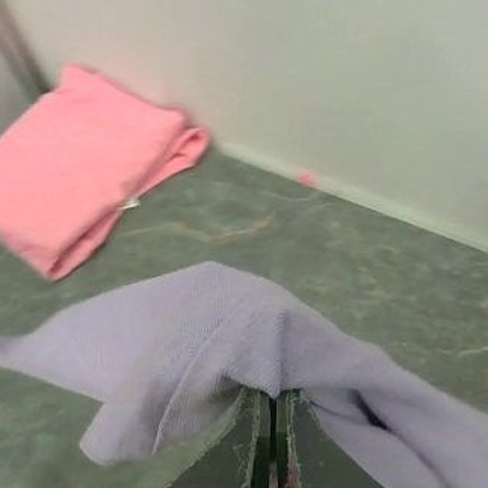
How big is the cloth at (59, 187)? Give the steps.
Physical span: about 24.3 cm
Edges: (5, 245), (143, 101)
Apparent span = sqrt((143 - 5)^2 + (245 - 101)^2) = 199 px
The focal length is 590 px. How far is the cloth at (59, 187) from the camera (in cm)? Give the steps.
Depth = focal length * physical span / apparent span = 590 * 24.3 / 199 = 72.0 cm
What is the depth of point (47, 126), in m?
0.740
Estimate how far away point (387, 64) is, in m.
0.527
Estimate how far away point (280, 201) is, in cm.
70.0
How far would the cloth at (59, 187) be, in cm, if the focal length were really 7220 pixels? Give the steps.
Depth = focal length * physical span / apparent span = 7220 * 24.3 / 199 = 881.6 cm
